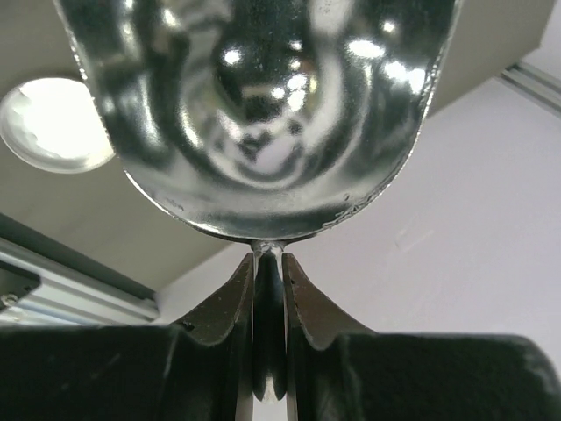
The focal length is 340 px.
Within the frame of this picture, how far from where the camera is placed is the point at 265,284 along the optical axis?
10.1 centimetres

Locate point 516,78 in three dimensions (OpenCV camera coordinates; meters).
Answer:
(0.398, -0.227, 0.571)

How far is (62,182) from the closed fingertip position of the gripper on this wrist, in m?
0.274

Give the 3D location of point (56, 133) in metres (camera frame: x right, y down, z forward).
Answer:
(-0.189, -0.067, 0.286)

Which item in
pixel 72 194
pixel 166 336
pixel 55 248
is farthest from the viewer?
pixel 55 248

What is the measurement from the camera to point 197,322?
7.7cm

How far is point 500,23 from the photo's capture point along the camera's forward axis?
0.454 meters

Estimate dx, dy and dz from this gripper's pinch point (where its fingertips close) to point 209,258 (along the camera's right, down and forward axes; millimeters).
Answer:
(-108, 51, 395)

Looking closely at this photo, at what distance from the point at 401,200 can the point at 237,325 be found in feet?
1.663

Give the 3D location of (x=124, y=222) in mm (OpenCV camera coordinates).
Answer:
(-181, 10, 396)

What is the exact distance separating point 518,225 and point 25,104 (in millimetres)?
576

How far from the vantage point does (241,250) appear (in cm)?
55.4

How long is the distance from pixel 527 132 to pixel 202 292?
0.576m

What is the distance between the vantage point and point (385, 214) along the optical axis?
0.536 m

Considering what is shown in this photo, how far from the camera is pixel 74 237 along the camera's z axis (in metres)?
0.377

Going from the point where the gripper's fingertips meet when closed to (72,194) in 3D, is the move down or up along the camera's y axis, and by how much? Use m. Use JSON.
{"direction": "up", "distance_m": 0.039}

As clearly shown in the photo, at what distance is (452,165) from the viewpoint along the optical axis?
54.3cm

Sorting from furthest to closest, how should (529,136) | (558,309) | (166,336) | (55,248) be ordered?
(529,136), (558,309), (55,248), (166,336)

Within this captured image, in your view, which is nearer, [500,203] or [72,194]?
[72,194]

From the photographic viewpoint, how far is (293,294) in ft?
0.321

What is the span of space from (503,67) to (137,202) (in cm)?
57.3

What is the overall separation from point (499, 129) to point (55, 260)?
66.4 centimetres

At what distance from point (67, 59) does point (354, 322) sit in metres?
0.286

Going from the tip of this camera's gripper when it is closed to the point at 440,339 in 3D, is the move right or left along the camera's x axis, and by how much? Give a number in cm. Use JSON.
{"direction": "right", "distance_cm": 2.0}

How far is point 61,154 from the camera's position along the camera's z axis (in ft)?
0.984

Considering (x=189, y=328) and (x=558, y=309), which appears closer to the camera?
(x=189, y=328)

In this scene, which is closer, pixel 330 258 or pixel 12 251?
pixel 12 251
